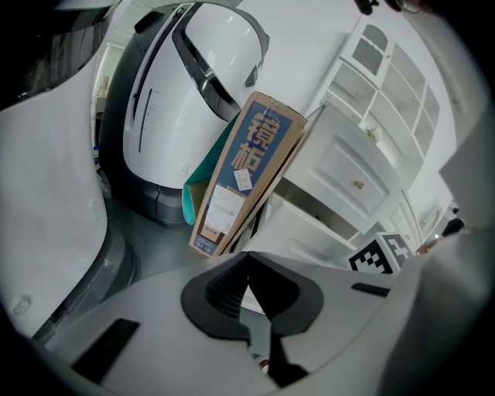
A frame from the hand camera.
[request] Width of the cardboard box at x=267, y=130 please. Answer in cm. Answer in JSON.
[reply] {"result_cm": 16.1}
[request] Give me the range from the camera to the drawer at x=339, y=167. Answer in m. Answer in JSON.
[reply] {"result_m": 0.260}
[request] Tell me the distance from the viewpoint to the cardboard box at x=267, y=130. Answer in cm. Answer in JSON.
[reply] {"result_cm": 25.8}
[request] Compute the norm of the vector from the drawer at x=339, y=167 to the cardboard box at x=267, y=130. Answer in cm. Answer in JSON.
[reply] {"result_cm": 21.3}
